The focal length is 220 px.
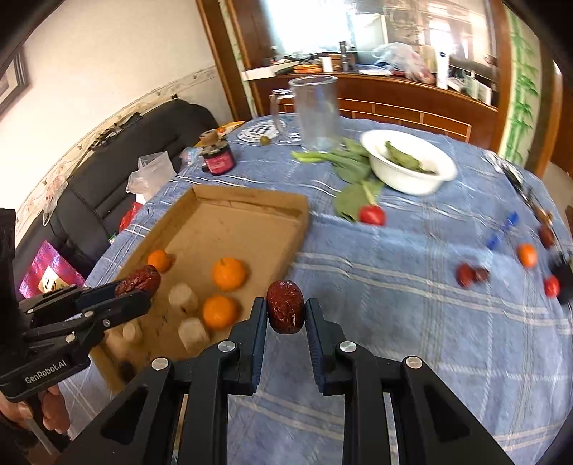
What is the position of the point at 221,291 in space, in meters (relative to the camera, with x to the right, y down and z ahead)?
(-0.070, 0.050, 0.236)

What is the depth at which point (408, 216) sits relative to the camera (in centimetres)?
25.5

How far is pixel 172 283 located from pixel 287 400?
19.6cm

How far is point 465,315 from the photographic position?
0.531 ft

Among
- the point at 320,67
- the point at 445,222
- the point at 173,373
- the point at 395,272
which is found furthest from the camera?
the point at 320,67

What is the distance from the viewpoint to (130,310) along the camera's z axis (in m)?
0.119

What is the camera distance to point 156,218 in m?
0.358

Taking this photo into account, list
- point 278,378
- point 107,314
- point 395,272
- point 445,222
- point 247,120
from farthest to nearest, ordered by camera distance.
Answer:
1. point 247,120
2. point 445,222
3. point 395,272
4. point 278,378
5. point 107,314

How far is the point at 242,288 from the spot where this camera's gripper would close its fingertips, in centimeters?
11.4

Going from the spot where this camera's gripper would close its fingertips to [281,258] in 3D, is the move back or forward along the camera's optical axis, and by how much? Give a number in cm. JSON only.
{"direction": "forward", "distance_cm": 8.0}

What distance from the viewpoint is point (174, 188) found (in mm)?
401

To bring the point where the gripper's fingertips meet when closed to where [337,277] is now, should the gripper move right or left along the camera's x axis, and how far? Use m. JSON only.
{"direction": "right", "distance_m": 0.055}

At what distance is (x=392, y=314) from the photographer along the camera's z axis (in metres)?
0.186

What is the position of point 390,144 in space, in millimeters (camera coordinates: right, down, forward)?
(177, -169, 304)

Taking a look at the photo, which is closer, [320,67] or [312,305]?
[312,305]

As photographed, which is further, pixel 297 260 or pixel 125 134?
pixel 125 134

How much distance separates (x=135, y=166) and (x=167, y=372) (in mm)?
1181

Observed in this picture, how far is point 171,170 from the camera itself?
746 millimetres

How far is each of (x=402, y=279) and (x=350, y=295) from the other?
6.0 cm

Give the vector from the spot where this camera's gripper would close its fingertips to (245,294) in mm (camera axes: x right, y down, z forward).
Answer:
(-41, 14, 99)

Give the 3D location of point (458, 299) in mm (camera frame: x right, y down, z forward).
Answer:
(188, 57, 174)

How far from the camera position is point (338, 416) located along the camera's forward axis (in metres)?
0.139

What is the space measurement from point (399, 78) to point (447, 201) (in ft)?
2.134

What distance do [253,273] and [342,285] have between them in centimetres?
9.9

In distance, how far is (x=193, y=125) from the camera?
41.65 inches

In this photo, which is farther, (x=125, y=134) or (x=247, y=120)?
(x=247, y=120)

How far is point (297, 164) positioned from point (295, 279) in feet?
0.762
